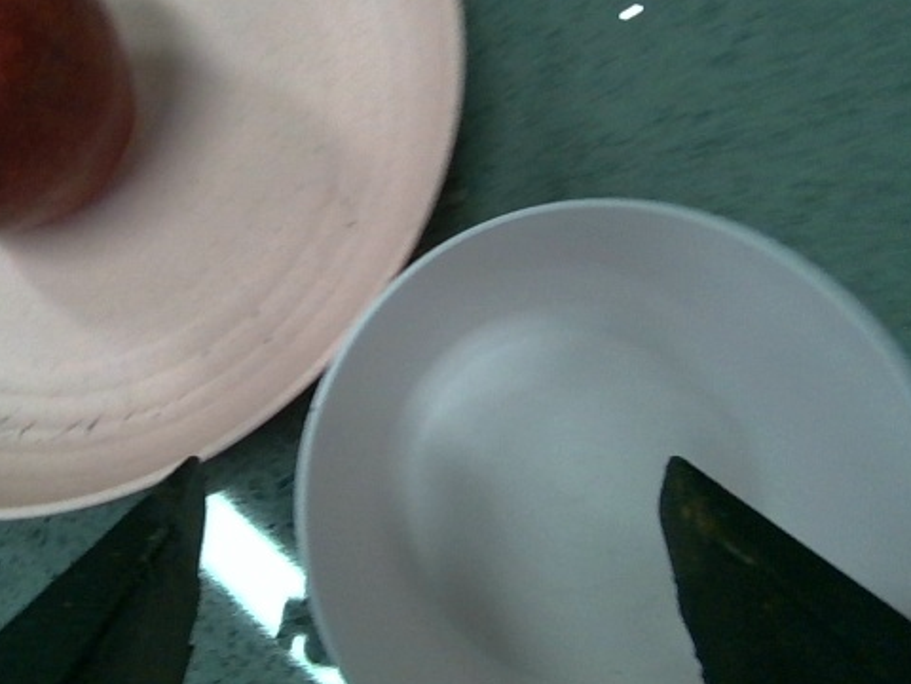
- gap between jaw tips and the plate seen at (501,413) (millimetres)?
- 93 mm.
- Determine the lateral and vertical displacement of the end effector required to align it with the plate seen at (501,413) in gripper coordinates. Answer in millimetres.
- 28 mm right, then 48 mm down.
